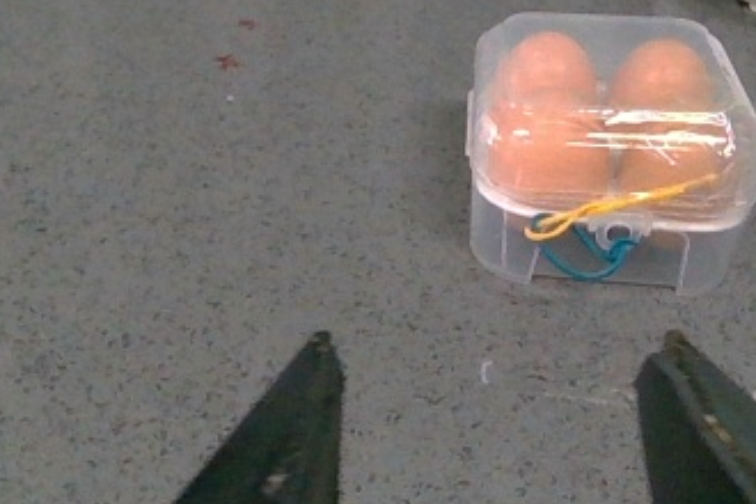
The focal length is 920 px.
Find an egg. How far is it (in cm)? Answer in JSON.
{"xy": [663, 76], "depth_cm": 33.4}
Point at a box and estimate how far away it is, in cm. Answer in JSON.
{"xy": [612, 124], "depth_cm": 30.5}
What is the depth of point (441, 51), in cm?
48.7
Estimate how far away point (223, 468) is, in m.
0.076
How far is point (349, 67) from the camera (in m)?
0.467
